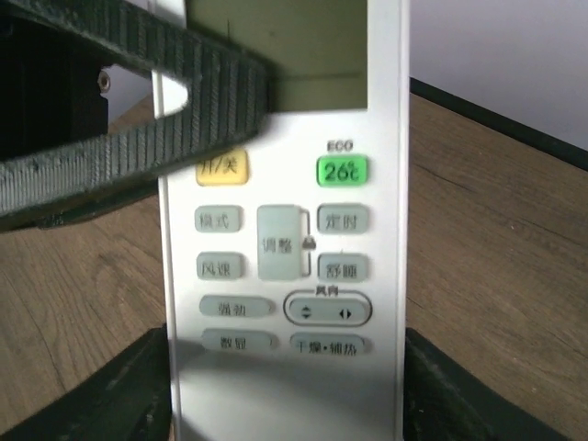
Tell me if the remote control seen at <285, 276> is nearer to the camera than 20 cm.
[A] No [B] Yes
B
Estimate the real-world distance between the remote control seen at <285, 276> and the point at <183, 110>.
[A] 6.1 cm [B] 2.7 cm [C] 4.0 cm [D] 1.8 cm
C
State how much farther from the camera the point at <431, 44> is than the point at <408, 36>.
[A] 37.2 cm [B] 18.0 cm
A
